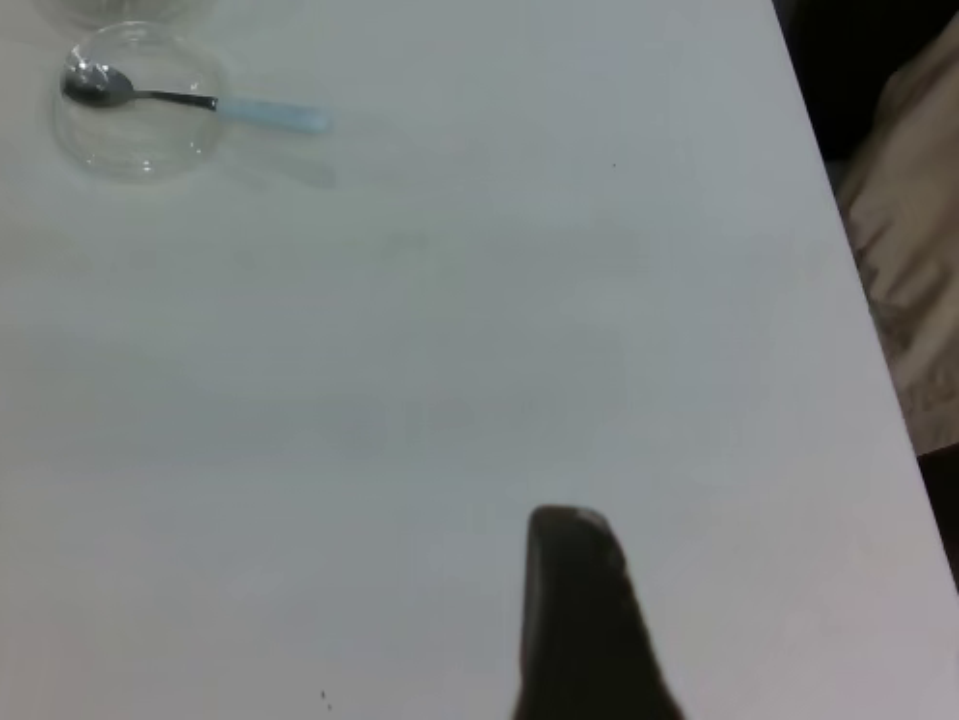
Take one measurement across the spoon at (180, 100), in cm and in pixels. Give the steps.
Actual size ≈ 13.1 cm
Edges: (62, 79), (326, 127)
Size in pixels = √((326 − 62)² + (127 − 79)²) = 268 px
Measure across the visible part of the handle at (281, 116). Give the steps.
Actual size ≈ 5.6 cm
Edges: (216, 107), (329, 123)
Size in pixels = √((329 − 216)² + (123 − 107)²) = 114 px
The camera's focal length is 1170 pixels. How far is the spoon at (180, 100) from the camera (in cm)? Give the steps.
Depth = focal length × actual size / size in pixels = 1170 × 13.1 / 268 = 57.2 cm
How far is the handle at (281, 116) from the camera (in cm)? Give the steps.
Depth = focal length × actual size / size in pixels = 1170 × 5.6 / 114 = 57.5 cm
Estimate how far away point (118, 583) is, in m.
0.457
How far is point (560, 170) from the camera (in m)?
0.560
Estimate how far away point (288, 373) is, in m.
0.504
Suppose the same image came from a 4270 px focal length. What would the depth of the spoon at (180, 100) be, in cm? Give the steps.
Depth = focal length × actual size / size in pixels = 4270 × 13.1 / 268 = 208.7 cm
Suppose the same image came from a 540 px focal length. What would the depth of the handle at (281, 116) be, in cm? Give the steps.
Depth = focal length × actual size / size in pixels = 540 × 5.6 / 114 = 26.5 cm
